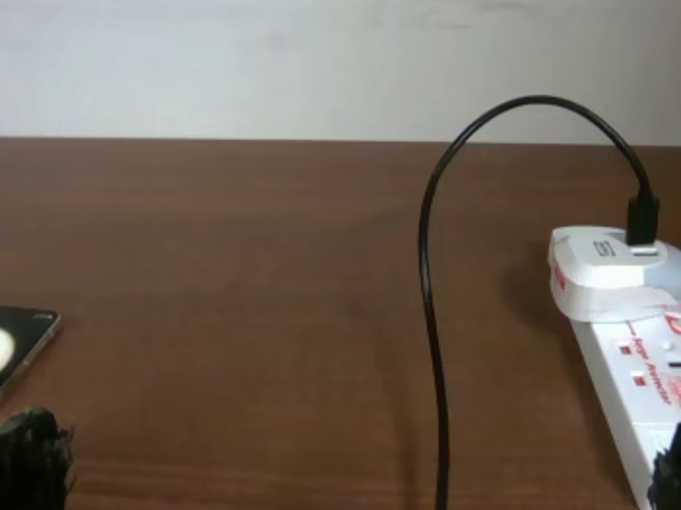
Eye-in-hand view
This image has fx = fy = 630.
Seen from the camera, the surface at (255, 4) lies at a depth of 0.557m.
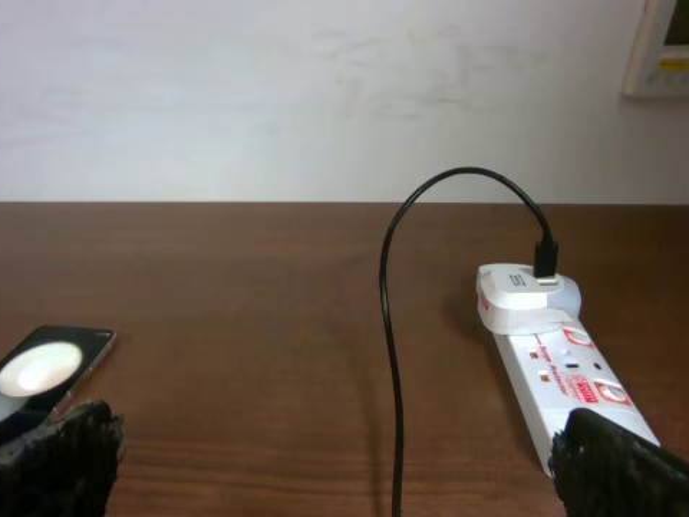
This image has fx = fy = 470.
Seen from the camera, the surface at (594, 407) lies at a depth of 0.285m.
